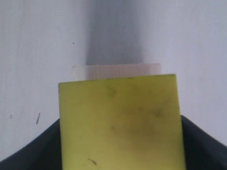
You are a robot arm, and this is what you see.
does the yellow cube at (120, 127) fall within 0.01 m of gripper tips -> No.
